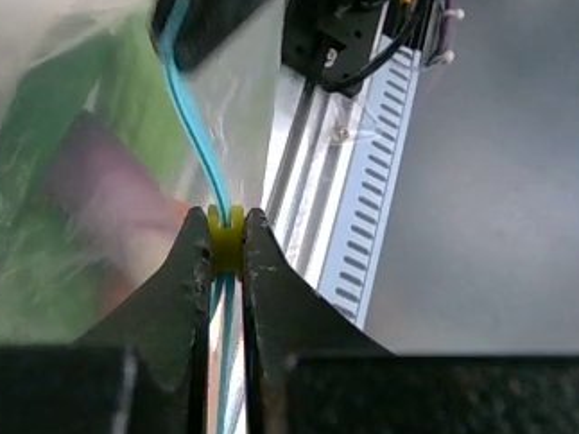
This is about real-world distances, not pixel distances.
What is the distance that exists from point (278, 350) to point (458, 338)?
0.44 m

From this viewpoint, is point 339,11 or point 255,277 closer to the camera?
point 255,277

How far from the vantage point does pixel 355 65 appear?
1.631ft

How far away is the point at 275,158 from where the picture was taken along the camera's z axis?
0.46 meters

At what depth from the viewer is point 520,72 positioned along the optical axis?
608 mm

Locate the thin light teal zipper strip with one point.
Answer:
[192,128]

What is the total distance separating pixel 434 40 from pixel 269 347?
516mm

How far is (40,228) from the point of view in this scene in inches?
12.47

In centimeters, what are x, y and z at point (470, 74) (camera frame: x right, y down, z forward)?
(14.7, -11.7, 57.4)

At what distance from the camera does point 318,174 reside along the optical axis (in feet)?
1.55

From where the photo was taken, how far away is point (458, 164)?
54.2cm

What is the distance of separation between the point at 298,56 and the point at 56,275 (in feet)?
0.80

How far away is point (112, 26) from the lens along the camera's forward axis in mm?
402

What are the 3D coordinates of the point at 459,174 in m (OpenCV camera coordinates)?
(0.128, -0.033, 0.541)

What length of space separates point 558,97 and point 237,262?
1.899ft

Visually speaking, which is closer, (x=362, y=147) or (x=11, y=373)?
(x=11, y=373)

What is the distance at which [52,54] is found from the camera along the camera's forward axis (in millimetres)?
390

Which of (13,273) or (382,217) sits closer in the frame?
(13,273)
